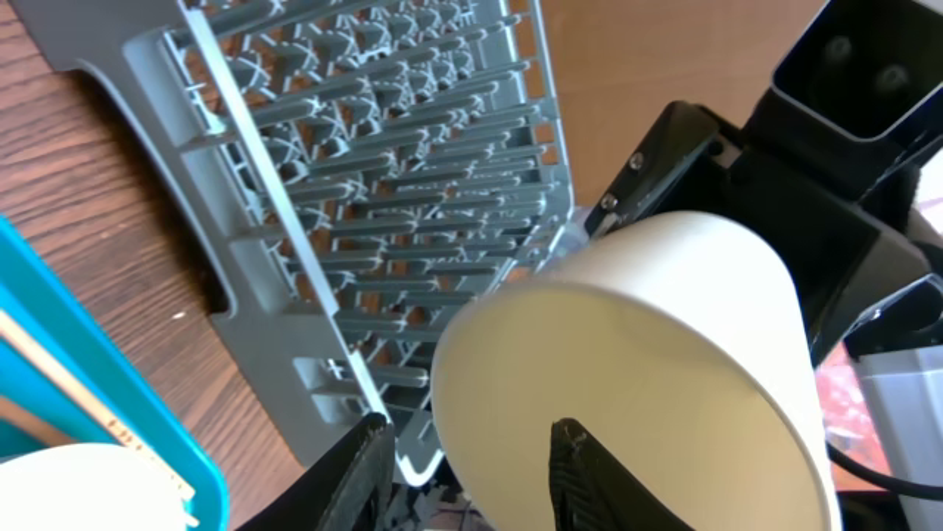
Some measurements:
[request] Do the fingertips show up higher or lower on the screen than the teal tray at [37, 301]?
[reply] In the shot, the fingertips appear lower than the teal tray at [37, 301].
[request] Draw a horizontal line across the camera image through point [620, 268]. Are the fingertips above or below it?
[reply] In the camera image, the fingertips are below point [620, 268].
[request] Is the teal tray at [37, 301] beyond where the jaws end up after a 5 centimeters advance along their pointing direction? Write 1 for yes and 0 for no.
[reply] 1
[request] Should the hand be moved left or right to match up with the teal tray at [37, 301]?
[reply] Confirmed: left.
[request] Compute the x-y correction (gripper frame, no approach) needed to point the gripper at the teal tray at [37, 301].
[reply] It's 20.8 centimeters to the left and 4.3 centimeters down.
